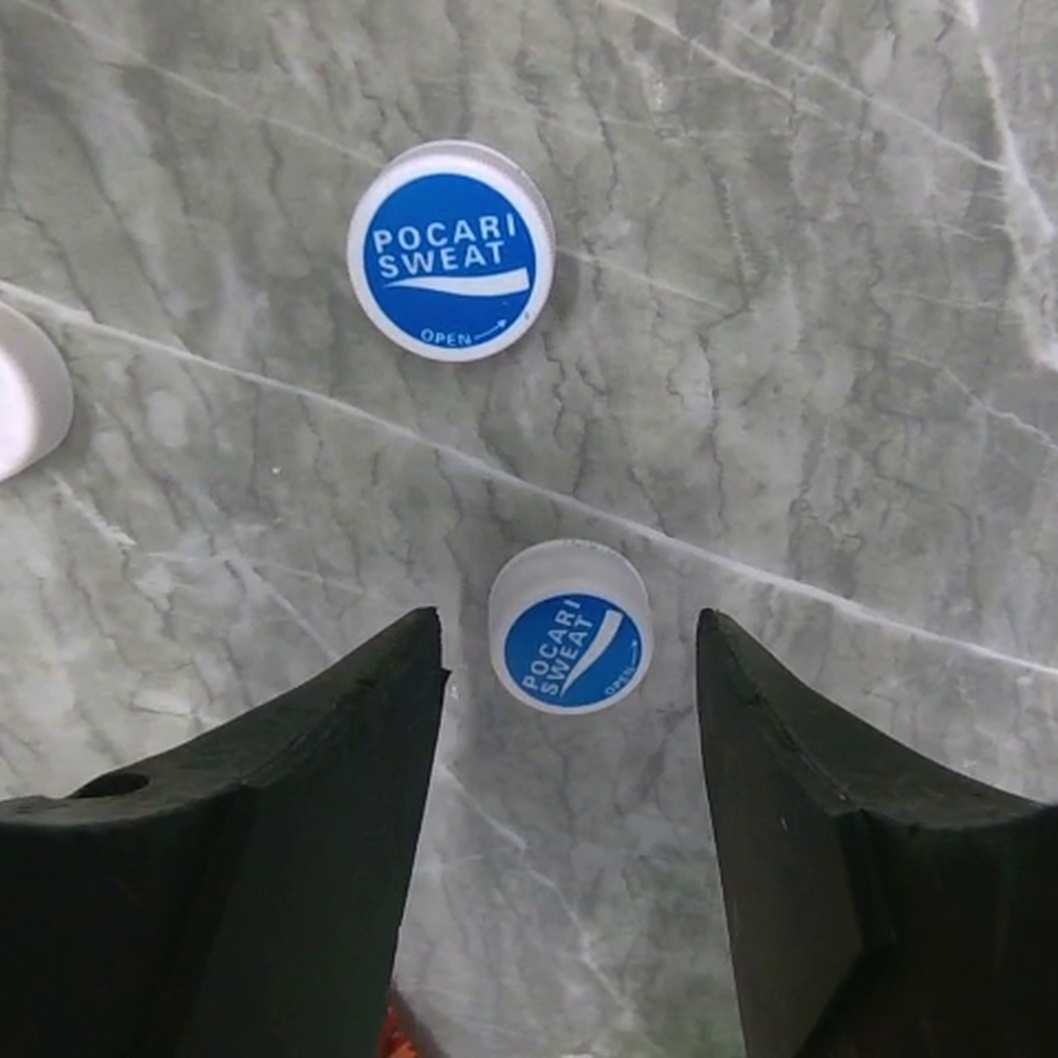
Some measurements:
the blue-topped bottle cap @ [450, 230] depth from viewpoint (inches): 5
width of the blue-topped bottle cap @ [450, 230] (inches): 1
